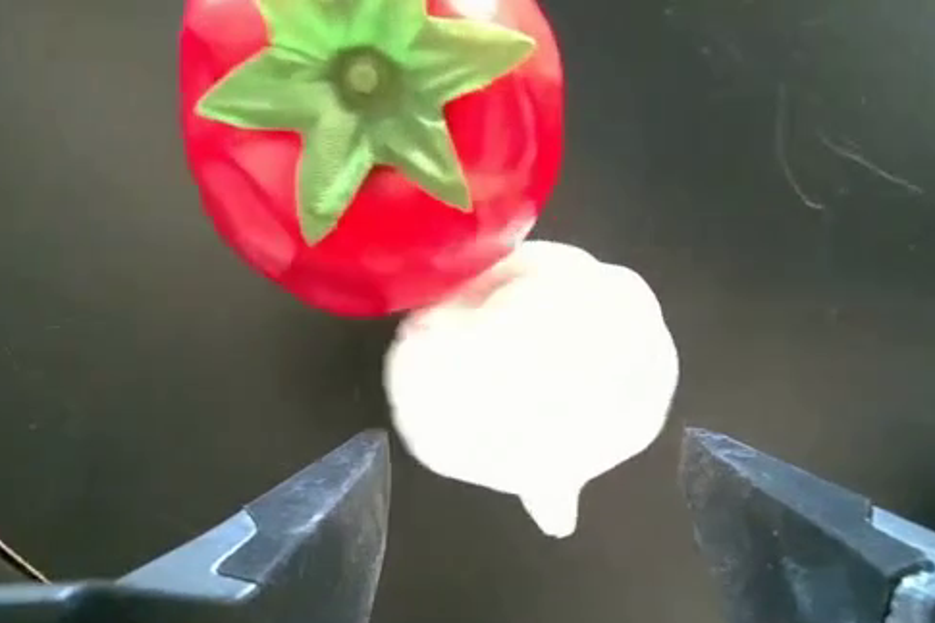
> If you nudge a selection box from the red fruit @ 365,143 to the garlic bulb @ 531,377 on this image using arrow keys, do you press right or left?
Right
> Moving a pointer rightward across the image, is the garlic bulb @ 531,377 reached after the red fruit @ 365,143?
Yes
